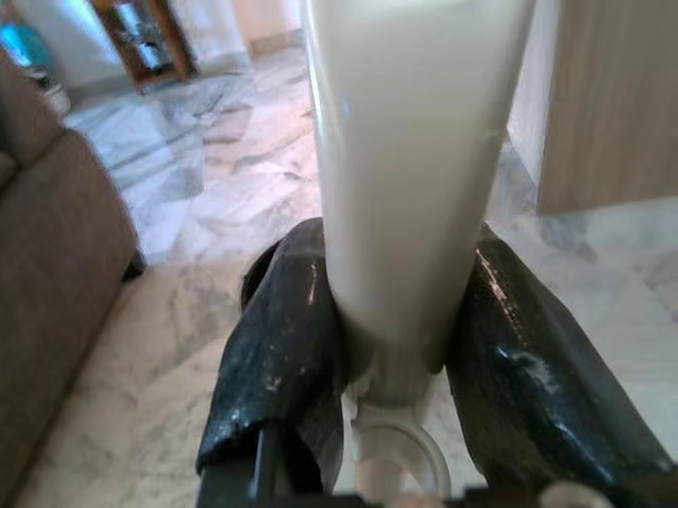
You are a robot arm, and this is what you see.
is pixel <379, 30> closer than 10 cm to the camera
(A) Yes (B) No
(A)

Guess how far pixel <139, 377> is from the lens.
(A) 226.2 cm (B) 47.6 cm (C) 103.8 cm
(C)

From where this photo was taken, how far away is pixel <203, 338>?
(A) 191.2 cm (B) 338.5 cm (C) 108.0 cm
(C)

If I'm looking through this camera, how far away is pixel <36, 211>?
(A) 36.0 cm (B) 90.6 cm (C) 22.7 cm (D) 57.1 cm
(B)

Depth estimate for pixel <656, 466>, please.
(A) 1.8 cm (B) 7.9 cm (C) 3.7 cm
(B)

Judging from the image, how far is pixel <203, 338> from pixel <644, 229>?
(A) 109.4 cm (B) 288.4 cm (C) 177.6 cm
(A)

